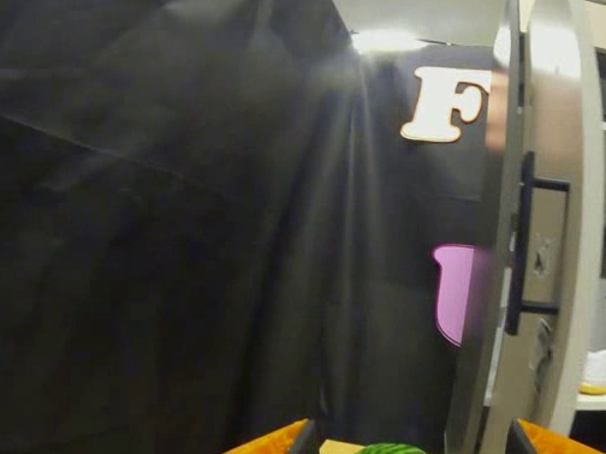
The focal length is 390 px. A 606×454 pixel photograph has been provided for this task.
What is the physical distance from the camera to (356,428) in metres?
0.951

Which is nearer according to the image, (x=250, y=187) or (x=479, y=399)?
(x=479, y=399)

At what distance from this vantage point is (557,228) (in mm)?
225

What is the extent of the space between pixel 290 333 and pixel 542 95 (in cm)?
81.2

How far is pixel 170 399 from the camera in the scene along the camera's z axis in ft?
1.731

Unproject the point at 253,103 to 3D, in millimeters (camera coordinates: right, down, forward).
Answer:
(-105, -257, 684)

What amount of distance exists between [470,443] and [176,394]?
17.62 inches

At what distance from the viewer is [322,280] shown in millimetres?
1023

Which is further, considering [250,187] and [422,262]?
[422,262]

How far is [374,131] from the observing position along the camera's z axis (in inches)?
43.64

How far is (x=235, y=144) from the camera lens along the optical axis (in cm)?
65.6

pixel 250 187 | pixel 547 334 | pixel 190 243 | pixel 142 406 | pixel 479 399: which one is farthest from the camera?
pixel 250 187

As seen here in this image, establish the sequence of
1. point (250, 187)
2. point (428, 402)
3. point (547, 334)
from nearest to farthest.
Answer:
point (547, 334), point (250, 187), point (428, 402)

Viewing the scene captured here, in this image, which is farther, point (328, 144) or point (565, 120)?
point (328, 144)

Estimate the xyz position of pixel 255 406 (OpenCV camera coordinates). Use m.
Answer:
(-0.142, 0.478, 0.832)

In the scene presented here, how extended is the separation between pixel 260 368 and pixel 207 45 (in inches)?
30.38

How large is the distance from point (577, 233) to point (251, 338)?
76.4 centimetres

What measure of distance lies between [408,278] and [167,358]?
2.197 feet

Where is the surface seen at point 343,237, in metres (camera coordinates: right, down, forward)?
(0.112, 0.032, 1.068)

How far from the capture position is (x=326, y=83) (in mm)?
998

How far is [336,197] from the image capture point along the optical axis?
107.3cm

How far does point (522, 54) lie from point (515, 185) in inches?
9.50

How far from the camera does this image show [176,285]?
550 millimetres
